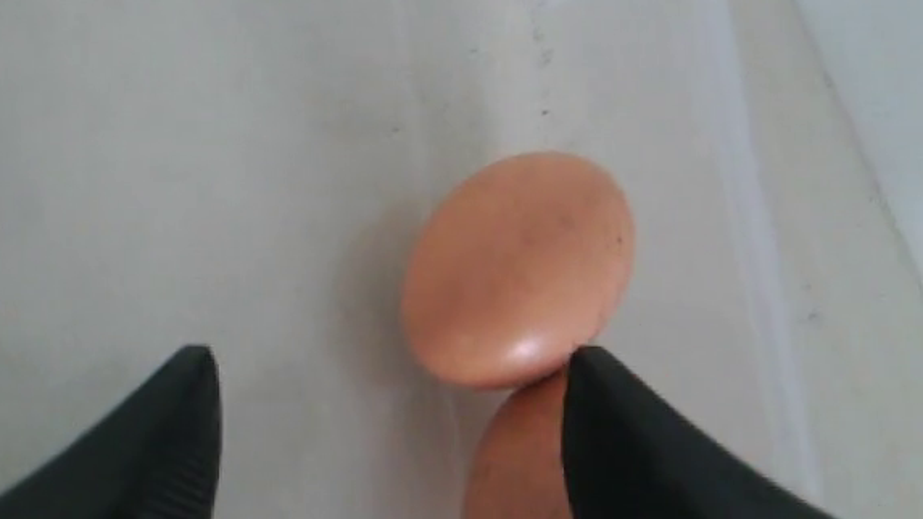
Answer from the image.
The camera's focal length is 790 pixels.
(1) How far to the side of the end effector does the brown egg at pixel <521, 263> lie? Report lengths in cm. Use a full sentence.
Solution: Seen from the wrist camera, the brown egg at pixel <521, 263> is offset from the fingertips by 2.2 cm right.
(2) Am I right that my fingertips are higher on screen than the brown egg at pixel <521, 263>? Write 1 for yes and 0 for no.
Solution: 0.
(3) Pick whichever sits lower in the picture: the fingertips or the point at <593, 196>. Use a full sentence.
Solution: The fingertips are lower in the picture.
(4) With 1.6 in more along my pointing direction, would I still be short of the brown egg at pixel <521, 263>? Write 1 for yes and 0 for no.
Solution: 0
